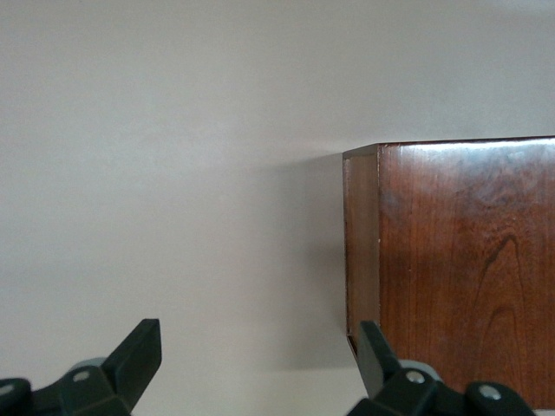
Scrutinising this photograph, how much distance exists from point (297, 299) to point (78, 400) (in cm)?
55.2

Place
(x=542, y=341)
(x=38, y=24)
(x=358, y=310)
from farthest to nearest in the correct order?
(x=38, y=24) > (x=358, y=310) > (x=542, y=341)

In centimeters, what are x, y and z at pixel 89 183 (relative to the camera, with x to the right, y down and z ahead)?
(-34.2, -5.1, 60.0)

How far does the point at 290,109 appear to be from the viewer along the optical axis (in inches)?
23.15

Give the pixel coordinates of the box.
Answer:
(467, 260)

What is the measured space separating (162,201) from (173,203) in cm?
2.1

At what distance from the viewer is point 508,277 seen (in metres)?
0.406

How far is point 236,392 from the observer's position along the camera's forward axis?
0.648 meters

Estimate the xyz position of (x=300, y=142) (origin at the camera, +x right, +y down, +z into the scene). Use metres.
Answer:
(0.036, -0.122, 0.595)

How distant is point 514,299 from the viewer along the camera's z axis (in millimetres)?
409

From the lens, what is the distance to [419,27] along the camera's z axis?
1.883ft

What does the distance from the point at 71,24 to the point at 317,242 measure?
0.569m

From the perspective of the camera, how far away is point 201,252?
616 millimetres

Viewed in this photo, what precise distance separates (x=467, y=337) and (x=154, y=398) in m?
0.570

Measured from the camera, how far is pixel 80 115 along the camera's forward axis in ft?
1.923

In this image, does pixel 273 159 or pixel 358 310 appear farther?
pixel 273 159

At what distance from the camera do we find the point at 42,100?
0.583 meters

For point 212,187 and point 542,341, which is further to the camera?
point 212,187
